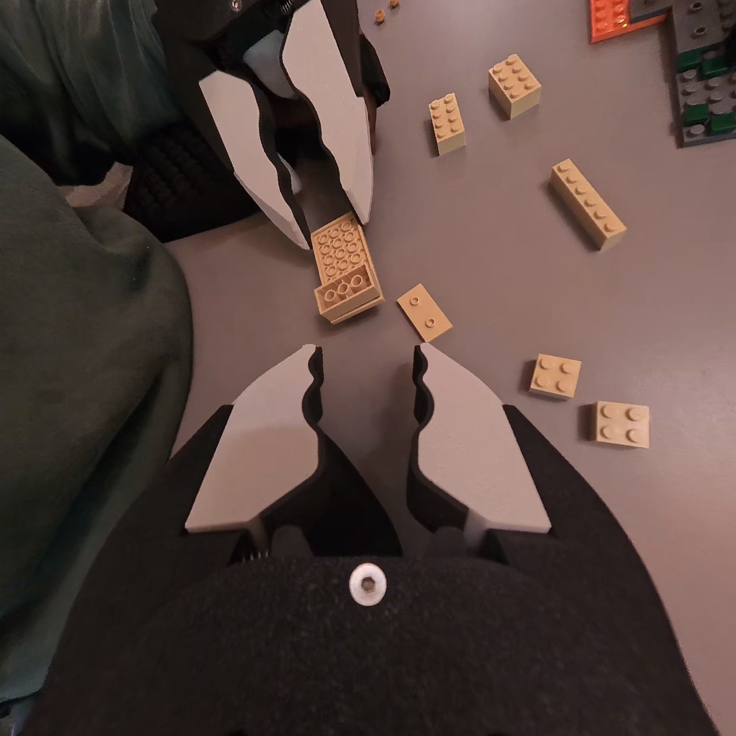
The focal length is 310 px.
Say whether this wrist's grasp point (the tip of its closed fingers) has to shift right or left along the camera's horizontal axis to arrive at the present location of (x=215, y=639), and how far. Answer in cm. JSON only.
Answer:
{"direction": "left", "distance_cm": 2.2}

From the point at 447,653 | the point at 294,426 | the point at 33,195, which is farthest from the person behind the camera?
the point at 33,195

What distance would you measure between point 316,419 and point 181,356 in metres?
0.160

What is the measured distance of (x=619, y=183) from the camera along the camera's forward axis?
15.0 centimetres

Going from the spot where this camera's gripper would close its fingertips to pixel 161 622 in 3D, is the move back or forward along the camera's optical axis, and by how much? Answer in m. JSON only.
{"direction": "back", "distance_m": 0.099}

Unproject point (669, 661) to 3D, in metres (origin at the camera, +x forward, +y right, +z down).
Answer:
(0.045, 0.044, 0.043)

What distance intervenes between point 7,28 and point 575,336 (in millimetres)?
470

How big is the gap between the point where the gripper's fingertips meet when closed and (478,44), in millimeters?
223

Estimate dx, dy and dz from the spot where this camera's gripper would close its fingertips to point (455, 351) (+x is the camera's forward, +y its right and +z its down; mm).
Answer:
(15, 45, 0)

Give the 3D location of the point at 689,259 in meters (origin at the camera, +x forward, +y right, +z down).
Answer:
(0.132, 0.137, -0.046)

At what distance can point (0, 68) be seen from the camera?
0.810 feet

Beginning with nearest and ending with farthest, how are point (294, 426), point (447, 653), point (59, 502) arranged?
1. point (447, 653)
2. point (294, 426)
3. point (59, 502)

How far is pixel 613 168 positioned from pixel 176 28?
221 millimetres

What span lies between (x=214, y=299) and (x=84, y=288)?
0.076 m

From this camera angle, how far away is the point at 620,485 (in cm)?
12.3

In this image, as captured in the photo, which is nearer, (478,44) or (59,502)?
(59,502)

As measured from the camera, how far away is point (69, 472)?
161mm

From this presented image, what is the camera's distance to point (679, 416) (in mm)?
121

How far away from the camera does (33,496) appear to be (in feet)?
0.499

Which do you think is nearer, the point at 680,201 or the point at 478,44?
the point at 680,201

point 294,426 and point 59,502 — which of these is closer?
point 294,426

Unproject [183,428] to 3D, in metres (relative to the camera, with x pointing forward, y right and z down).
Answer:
(0.216, -0.129, 0.042)

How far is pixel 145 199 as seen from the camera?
26.9 cm

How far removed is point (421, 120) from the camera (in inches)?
8.05

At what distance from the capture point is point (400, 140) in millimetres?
207

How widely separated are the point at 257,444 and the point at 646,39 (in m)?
0.273

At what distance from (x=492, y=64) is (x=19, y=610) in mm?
427
